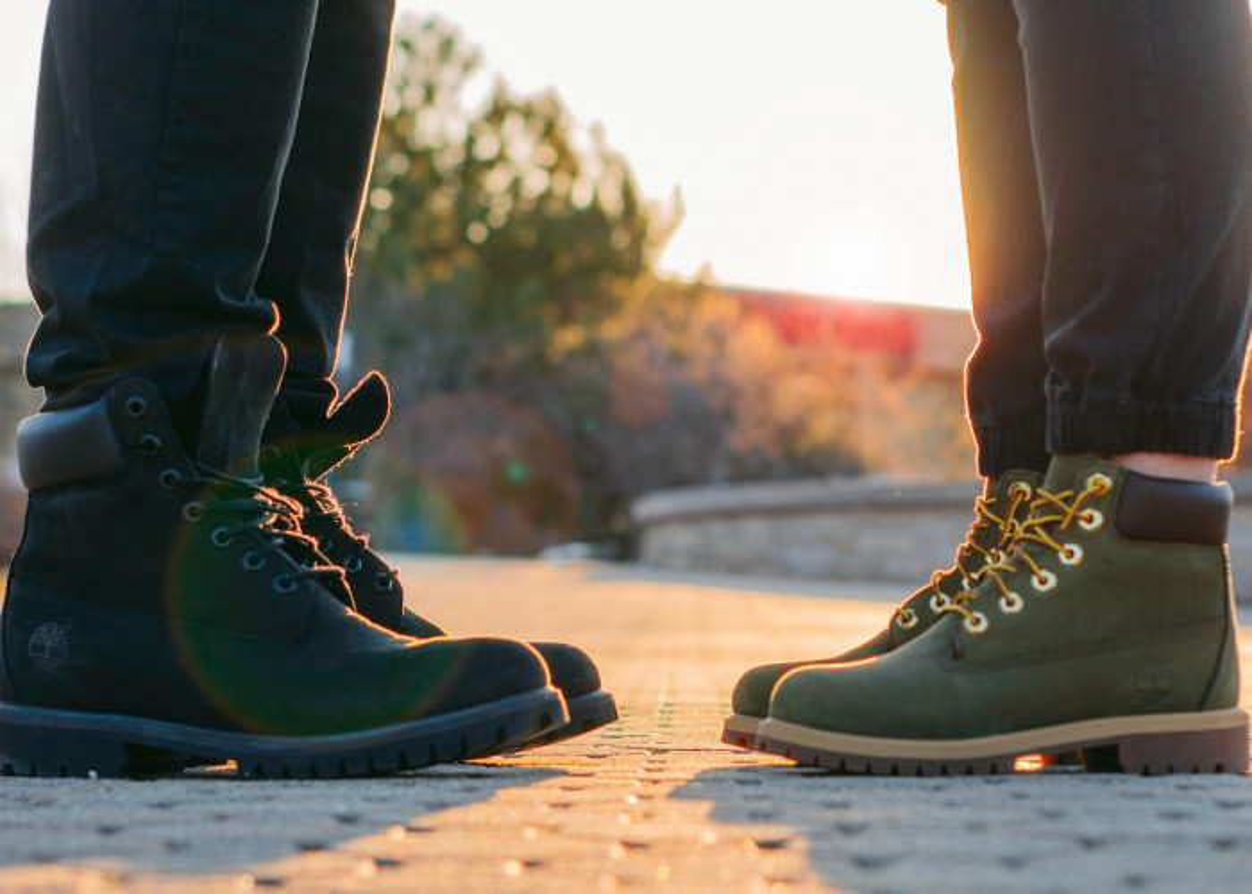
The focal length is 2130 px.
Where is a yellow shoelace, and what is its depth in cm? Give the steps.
Position in the image: (1038, 535)
Endpoints: (964, 624), (1108, 476)
Apparent size = sqrt((1108 - 964)**2 + (624 - 476)**2) = 206 px
Physical size ~ 11.7 cm
Distance from the camera = focal length * physical size / apparent size = 2130 * 11.7 / 206 = 121.0 cm
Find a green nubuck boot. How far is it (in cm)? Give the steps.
Position in the image: (1052, 649)
Endpoints: (766, 750), (1227, 578)
Apparent size = sqrt((1227 - 766)**2 + (750 - 578)**2) = 492 px
Physical size ~ 27.3 cm
Distance from the camera = focal length * physical size / apparent size = 2130 * 27.3 / 492 = 118.2 cm
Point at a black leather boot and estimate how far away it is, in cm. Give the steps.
Position in the image: (365, 565)
Endpoints: (269, 422), (587, 730)
Apparent size = sqrt((587 - 269)**2 + (730 - 422)**2) = 443 px
Physical size ~ 27.1 cm
Distance from the camera = focal length * physical size / apparent size = 2130 * 27.1 / 443 = 130.3 cm
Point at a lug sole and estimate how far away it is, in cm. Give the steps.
Position in the image: (1000, 751)
Endpoints: (761, 748), (1247, 741)
Apparent size = sqrt((1247 - 761)**2 + (748 - 741)**2) = 486 px
Physical size ~ 26.6 cm
Distance from the camera = focal length * physical size / apparent size = 2130 * 26.6 / 486 = 116.6 cm
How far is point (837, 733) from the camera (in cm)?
115.7
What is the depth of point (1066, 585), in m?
1.190
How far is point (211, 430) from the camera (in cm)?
119.0
